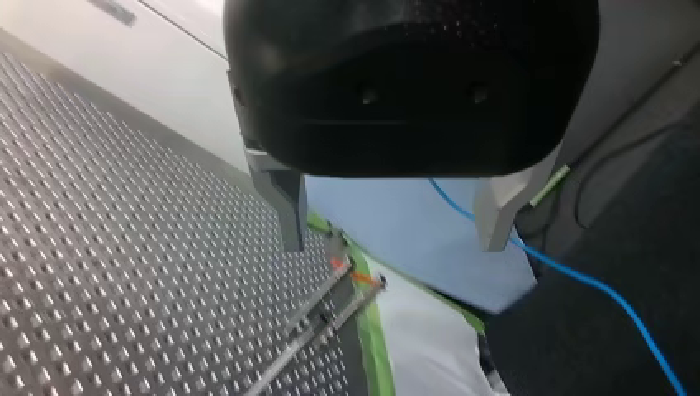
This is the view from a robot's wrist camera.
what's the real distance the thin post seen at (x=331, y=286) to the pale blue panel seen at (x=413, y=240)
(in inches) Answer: about 27.0 in
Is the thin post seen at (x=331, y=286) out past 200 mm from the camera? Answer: yes
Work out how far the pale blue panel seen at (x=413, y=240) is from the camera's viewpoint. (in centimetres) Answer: about 97.0 cm
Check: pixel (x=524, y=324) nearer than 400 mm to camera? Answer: no
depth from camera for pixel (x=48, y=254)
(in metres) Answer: about 0.377 m
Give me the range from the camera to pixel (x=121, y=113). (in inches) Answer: about 25.1 in
